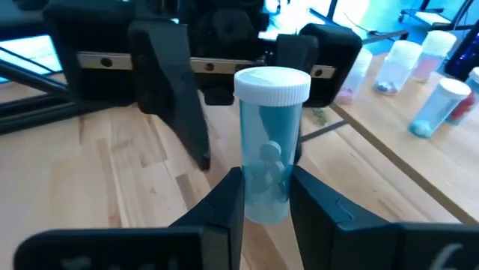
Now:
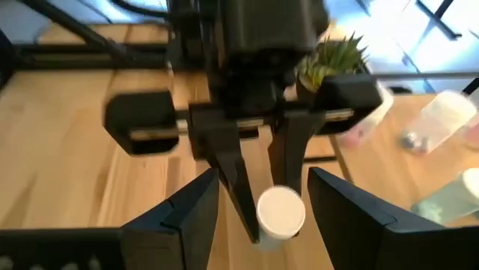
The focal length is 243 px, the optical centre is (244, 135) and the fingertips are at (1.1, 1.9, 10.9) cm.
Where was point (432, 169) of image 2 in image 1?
[406, 101]
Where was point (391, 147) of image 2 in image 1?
[373, 95]
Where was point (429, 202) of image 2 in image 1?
[420, 118]
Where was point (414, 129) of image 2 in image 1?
[382, 78]
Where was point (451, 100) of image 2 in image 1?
[404, 44]
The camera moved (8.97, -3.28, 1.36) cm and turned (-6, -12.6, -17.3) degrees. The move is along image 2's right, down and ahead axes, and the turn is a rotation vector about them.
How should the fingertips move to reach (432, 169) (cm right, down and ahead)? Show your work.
Same point in image 1: (406, 101)
Lens distortion: small
Corrected for the turn = (406, 101) rotated by (6, 12.6, 17.3) degrees = (508, 135)
Parallax in x = 508 - 432 = 76 px
Pixels from centre = 508 - 244 = 264 px
Depth = (focal length * move right - pixels from centre * move ahead) / parallax = (243 * 8.97 - 264 * 1.36) / 76 = (2179.71 - 359.04) / 76 = 1820.67 / 76 = 24.0 cm
Right of the camera ≈ 18.9 cm
Down from the camera ≈ 3.4 cm
From the fingertips = (right, down, depth) - fingertips = (18.9, 3.4, 24.0) - (1.1, 1.9, 10.9) = (17.8, 1.5, 13.1) cm
Would the fingertips close on that exact spot? no
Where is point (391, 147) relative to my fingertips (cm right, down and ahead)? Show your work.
Same point in image 1: (373, 95)
Lens distortion: small
Corrected for the turn = (373, 95) rotated by (6, 12.6, 17.3) degrees = (466, 117)
Parallax in x = 466 - 391 = 75 px
Pixels from centre = 466 - 244 = 222 px
Depth = (focal length * move right - pixels from centre * move ahead) / parallax = (243 * 8.97 - 222 * 1.36) / 75 = (2179.71 - 301.92) / 75 = 1877.79 / 75 = 25.0 cm
Right of the camera ≈ 15.3 cm
Down from the camera ≈ 1.3 cm
From the fingertips = (right, down, depth) - fingertips = (15.3, 1.3, 25.0) - (1.1, 1.9, 10.9) = (14.2, -0.6, 14.1) cm
Would the fingertips close on that exact spot? no
